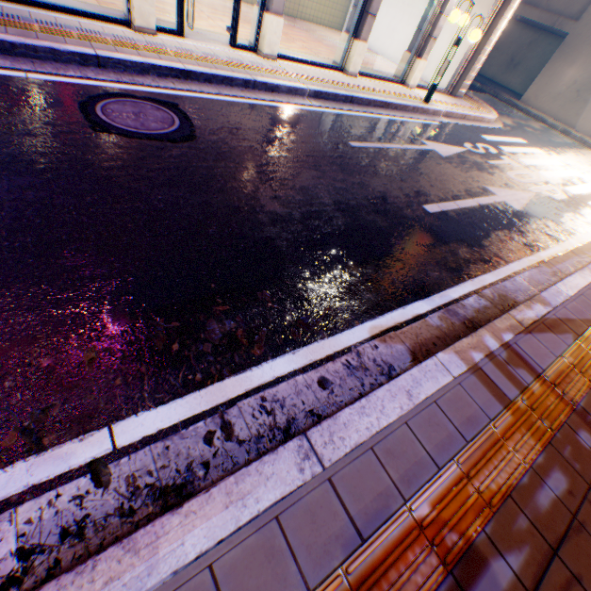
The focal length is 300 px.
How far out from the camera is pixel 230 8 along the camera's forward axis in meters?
10.9

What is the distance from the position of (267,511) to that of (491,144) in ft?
38.4

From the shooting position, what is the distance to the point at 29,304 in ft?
6.82

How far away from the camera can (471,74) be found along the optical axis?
1151 centimetres

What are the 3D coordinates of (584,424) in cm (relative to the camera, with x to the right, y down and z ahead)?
(243, 108, 254)

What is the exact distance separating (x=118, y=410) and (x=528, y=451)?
2823 millimetres

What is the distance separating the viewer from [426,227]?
14.8ft

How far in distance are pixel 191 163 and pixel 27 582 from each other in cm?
385

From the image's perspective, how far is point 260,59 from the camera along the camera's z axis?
7.32 m

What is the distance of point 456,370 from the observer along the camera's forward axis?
8.26 ft

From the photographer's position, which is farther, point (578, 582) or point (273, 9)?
point (273, 9)

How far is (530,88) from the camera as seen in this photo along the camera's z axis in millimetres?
17675

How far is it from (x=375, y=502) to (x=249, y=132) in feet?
16.9

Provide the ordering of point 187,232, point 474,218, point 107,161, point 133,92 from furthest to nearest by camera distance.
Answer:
point 474,218 → point 133,92 → point 107,161 → point 187,232

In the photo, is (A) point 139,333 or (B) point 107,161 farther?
(B) point 107,161

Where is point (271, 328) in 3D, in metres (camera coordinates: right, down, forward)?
(-0.20, 0.28, 2.53)

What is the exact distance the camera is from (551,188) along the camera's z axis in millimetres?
8035

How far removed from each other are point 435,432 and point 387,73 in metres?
13.6

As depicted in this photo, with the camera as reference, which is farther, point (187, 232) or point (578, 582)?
point (187, 232)

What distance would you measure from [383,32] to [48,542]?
18651 millimetres

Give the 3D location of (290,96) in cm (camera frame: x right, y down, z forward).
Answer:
(-10, -446, 673)

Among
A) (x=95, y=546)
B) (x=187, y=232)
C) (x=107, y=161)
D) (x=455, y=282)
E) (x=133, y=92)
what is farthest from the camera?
(x=133, y=92)

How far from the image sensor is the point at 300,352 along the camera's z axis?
2449mm
